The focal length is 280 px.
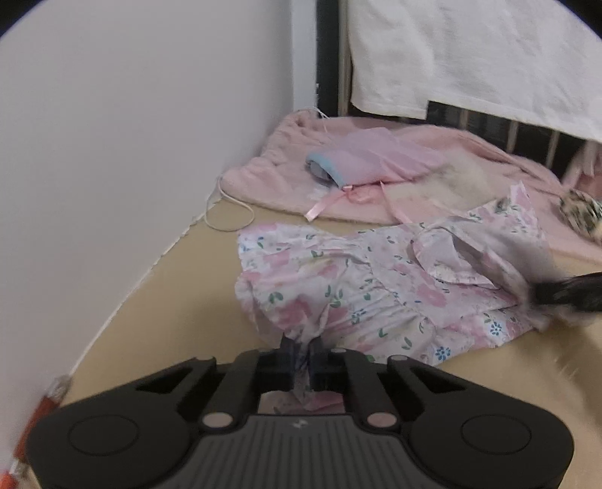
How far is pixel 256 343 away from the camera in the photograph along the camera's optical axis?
178mm

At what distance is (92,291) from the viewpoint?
0.552ft

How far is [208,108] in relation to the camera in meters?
0.276

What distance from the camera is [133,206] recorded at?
0.661 ft

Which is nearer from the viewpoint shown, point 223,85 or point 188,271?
point 188,271

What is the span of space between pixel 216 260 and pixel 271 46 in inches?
17.48

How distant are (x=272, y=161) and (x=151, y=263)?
233mm

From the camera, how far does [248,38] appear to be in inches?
12.16

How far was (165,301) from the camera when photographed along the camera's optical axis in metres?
0.205

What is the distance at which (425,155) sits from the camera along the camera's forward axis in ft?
1.082

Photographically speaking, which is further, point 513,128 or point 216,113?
point 513,128

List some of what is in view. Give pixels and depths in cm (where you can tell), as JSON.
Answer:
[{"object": "pink ribbon", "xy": [320, 207], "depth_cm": 29.2}, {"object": "tan mat", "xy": [158, 316], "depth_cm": 19.3}, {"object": "pink blanket", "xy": [432, 150], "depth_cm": 33.6}, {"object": "white cord", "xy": [243, 205]}, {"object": "wall", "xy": [113, 150], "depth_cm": 16.2}, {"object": "white towel", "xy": [470, 56]}]

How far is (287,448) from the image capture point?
1.98 inches

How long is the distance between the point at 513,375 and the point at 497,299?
60 mm

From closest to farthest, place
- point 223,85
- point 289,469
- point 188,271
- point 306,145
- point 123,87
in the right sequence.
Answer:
point 289,469, point 123,87, point 188,271, point 223,85, point 306,145

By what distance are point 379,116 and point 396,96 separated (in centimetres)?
7.5

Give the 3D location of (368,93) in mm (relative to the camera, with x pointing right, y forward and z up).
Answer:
(121, 413, 318)

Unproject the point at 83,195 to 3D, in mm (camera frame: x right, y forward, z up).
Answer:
(-150, 146, 54)
